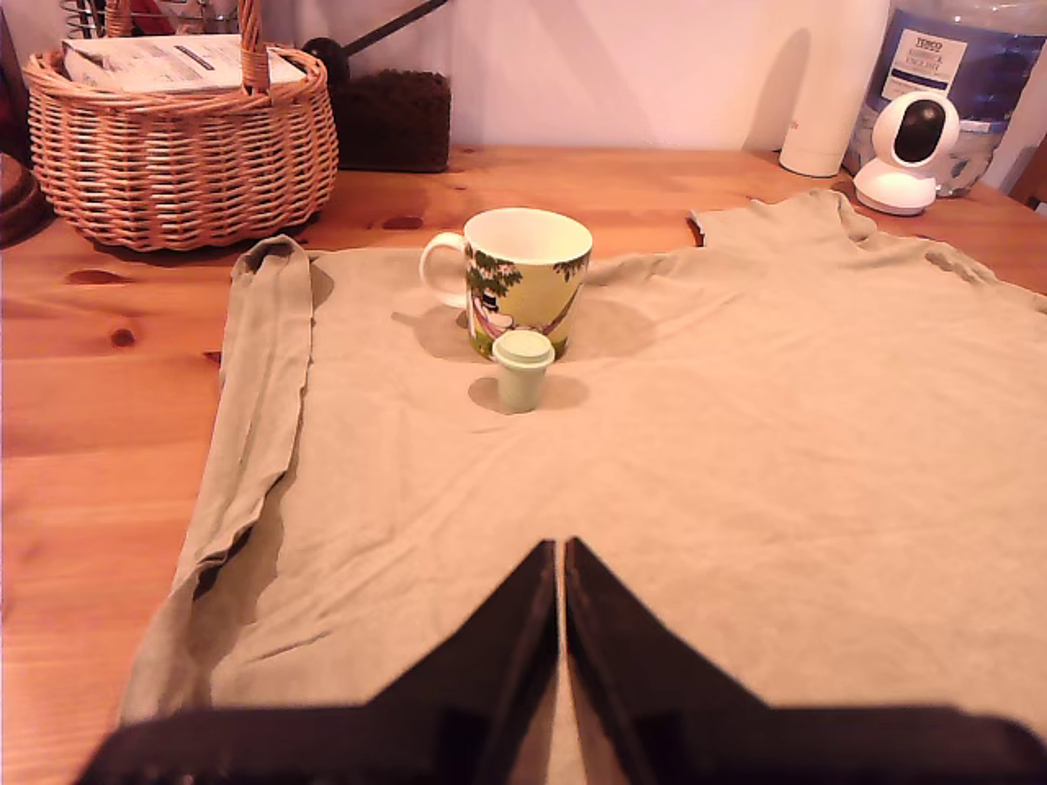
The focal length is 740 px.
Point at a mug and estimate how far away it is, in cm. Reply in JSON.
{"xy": [547, 265], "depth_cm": 44.2}
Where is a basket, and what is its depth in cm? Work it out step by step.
Pixel: (148, 170)
Opposite edges: (37, 175), (328, 98)
Size in pixels = sqrt((328 - 37)^2 + (175 - 98)^2) = 301 px
Actual size: about 21.8 cm
Depth = focal length * actual size / size in pixels = 740 * 21.8 / 301 = 53.6 cm
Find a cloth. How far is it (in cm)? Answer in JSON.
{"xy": [787, 429], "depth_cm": 45.9}
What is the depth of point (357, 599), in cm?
32.7
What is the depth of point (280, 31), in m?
0.73
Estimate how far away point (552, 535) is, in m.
0.37
